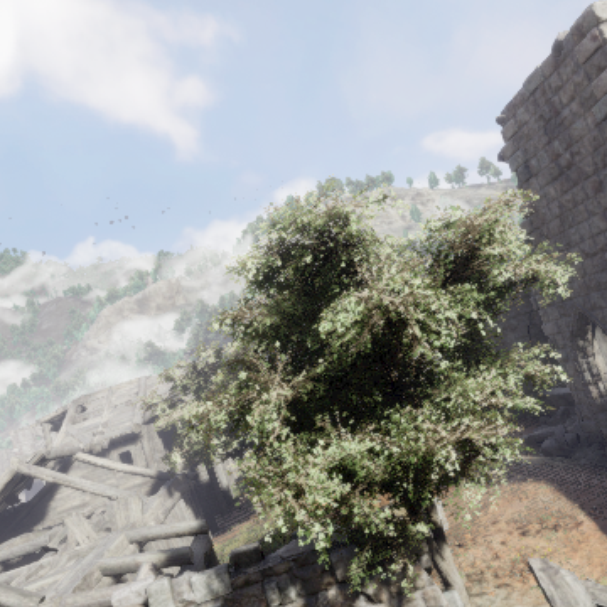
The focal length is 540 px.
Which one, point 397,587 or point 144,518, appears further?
point 144,518

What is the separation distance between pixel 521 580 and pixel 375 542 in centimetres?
423

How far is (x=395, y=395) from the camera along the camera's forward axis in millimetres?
8542

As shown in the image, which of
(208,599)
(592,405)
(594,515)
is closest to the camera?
(208,599)

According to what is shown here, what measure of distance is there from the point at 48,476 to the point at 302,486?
18019 mm

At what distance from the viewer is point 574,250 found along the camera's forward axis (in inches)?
535

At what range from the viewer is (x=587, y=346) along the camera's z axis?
14.6 m

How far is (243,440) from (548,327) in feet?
45.3

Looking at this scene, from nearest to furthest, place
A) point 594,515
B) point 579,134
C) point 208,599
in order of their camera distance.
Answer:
1. point 208,599
2. point 594,515
3. point 579,134

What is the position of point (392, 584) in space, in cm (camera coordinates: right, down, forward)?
(127, 409, 771)

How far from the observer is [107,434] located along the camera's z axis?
28435mm

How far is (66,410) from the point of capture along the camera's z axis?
33.5 metres

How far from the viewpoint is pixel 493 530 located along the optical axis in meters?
11.2

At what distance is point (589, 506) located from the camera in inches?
458

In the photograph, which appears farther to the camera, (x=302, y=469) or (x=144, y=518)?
(x=144, y=518)

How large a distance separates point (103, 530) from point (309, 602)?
40.9 feet

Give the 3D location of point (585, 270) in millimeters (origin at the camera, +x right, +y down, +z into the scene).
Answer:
(6930, -770, 13400)

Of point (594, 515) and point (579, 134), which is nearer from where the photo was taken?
point (594, 515)

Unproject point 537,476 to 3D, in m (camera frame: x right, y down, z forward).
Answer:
(5.88, 4.40, 13.57)

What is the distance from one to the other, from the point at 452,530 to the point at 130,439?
20841 mm

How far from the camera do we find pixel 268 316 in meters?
8.39

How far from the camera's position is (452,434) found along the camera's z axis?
6320mm

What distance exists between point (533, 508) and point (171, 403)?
55.8 feet
